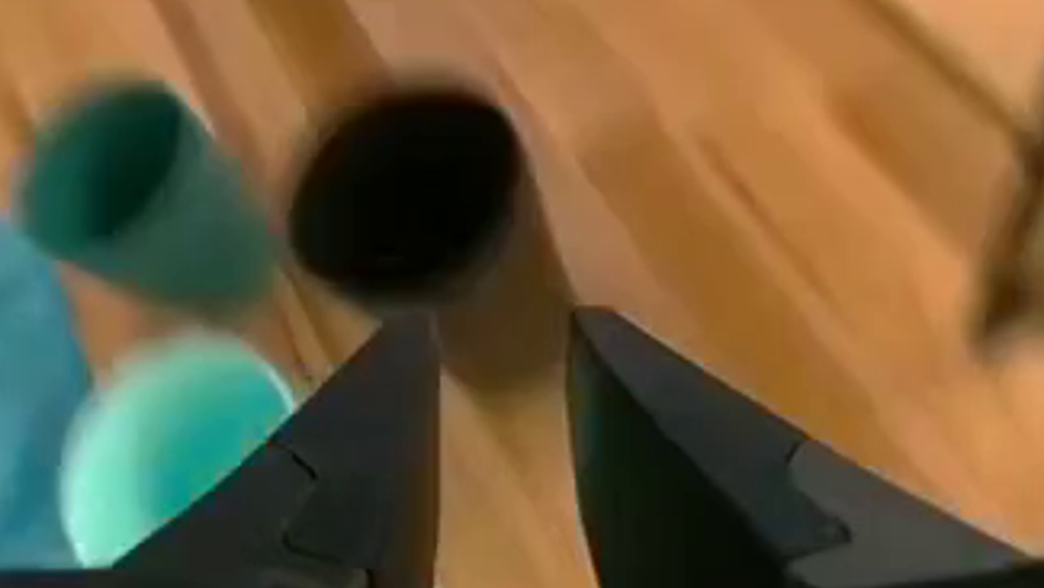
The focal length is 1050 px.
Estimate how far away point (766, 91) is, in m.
0.433
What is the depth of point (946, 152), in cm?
39.7
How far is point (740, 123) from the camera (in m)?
0.430
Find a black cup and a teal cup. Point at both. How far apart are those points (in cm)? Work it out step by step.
Black cup: pixel (419, 236), depth: about 35.7 cm
Teal cup: pixel (191, 406), depth: about 37.2 cm
Difference in the image plane: about 10.2 cm
Depth difference = 37.2 - 35.7 = 1.5 cm
Distance = sqrt(difference in the image plane^2 + depth difference^2) = sqrt(10.2^2 + 1.5^2) = 10.3 cm
